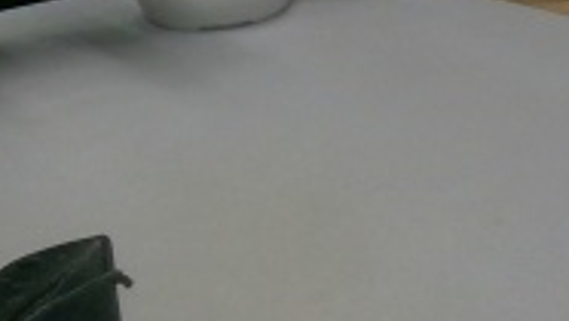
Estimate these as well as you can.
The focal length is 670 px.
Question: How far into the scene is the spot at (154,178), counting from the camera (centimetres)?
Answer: around 32.6 centimetres

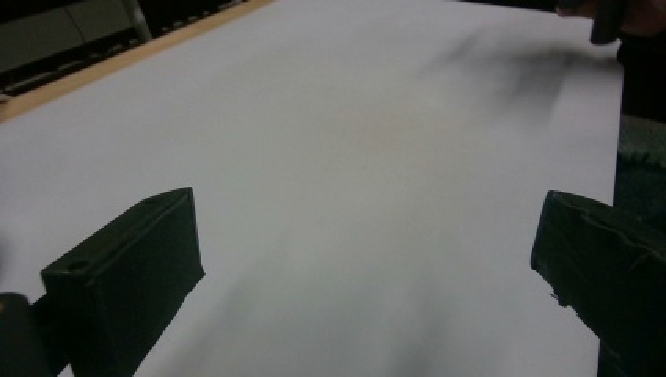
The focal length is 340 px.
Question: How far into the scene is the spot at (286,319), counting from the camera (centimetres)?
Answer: around 18.3 centimetres

